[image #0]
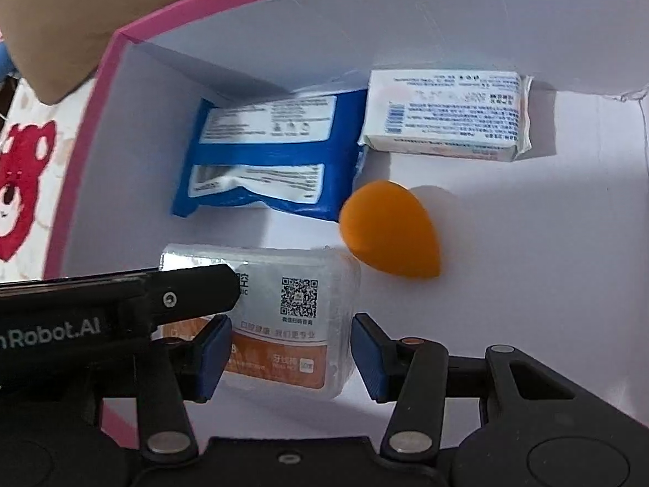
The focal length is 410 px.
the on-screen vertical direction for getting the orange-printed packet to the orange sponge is up
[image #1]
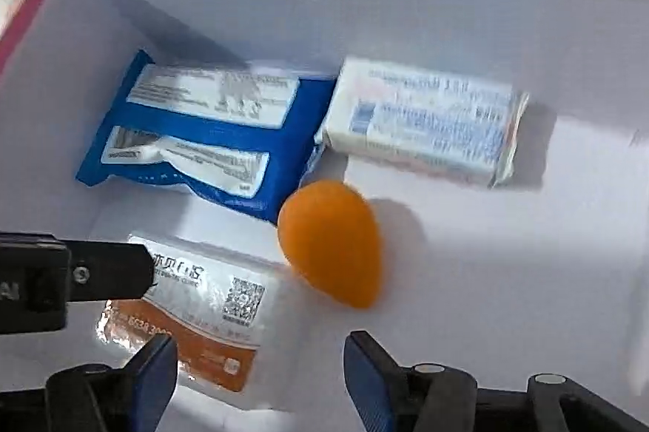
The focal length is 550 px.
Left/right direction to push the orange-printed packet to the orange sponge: right.
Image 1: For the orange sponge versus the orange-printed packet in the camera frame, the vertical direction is up.
